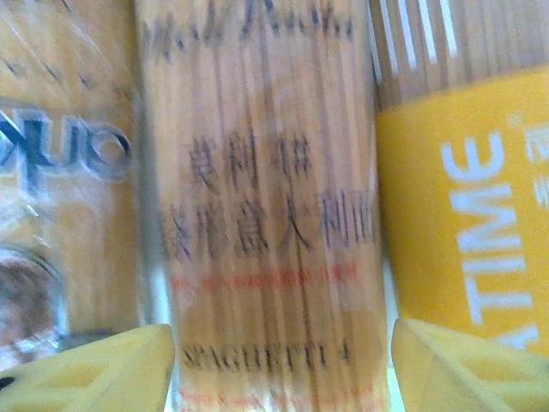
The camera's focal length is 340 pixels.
From where the picture was taken, point <289, 210> is about 93 mm away.
The distance between the lens and point <15, 340> is 90 mm.
The camera is separated from point <190, 157> by 96 mm.
Taking depth into account, point <97, 290> and point <289, 210> are 62 mm apart.
